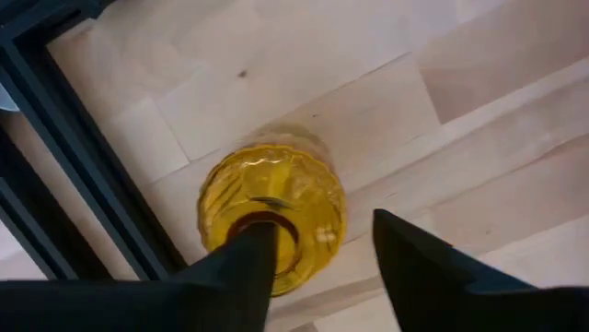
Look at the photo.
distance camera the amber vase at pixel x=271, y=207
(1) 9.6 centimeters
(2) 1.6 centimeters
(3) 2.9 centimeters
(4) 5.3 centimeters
1
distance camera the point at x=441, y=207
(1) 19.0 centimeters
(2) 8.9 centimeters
1
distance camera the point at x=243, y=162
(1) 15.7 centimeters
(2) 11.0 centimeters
2
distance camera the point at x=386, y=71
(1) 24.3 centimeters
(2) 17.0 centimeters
2
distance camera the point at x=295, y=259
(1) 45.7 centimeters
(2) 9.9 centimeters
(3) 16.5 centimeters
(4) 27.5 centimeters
2
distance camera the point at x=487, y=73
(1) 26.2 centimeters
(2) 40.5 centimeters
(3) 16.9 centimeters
3
